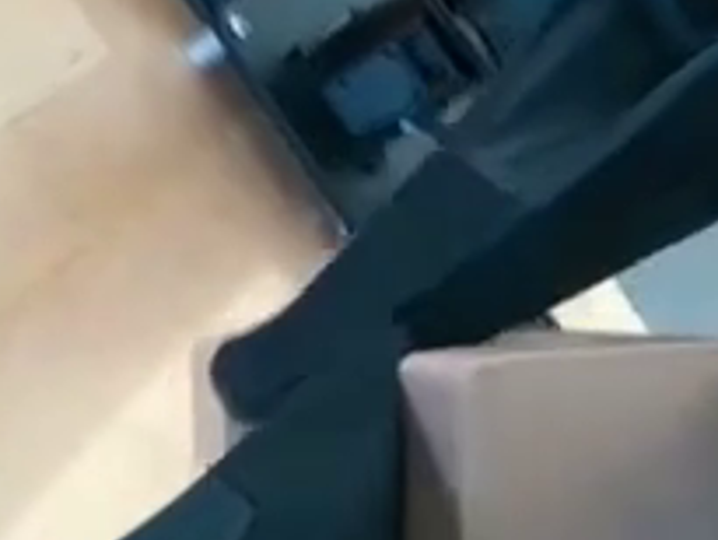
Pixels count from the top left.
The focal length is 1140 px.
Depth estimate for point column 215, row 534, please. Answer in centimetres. 7.1
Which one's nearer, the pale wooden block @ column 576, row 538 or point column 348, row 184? pale wooden block @ column 576, row 538
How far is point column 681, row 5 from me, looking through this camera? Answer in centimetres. 14.6
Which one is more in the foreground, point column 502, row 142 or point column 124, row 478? point column 502, row 142
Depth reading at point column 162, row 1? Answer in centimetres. 47.4
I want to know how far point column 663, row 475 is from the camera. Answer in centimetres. 9.5
